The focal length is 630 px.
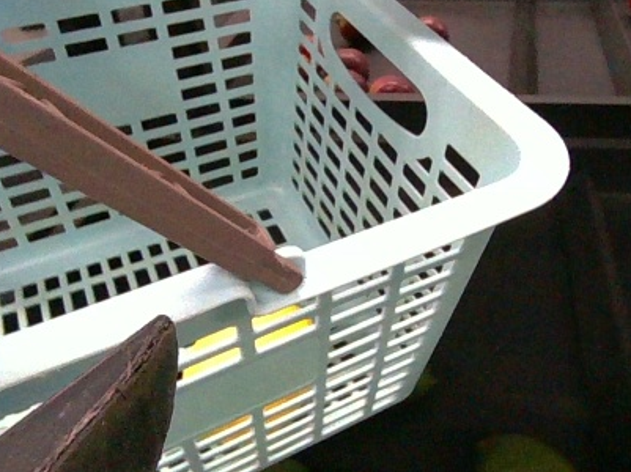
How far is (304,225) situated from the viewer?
46.1 cm

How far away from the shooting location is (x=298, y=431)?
1.118ft

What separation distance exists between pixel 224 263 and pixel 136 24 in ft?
0.880

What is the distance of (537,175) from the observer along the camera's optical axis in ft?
0.726

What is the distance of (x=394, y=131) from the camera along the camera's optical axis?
1.052ft

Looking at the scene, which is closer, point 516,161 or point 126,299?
point 126,299

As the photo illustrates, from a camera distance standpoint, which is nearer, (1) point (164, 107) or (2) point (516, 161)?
(2) point (516, 161)

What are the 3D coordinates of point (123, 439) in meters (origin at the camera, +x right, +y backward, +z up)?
(-0.025, -0.086, -0.027)

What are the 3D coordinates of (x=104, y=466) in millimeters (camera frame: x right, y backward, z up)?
(-26, -82, -29)

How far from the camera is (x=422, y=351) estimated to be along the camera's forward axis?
0.315 m

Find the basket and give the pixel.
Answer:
[398,118]

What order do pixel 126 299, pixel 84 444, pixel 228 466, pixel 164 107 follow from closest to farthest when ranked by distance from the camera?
pixel 84 444, pixel 126 299, pixel 228 466, pixel 164 107

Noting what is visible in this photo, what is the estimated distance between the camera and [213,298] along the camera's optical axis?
0.586ft

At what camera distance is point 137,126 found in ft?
1.382

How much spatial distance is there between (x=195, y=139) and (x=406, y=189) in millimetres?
187

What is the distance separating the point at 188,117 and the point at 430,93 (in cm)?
21.3

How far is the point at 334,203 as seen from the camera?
1.384 feet

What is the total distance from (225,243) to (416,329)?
148 mm
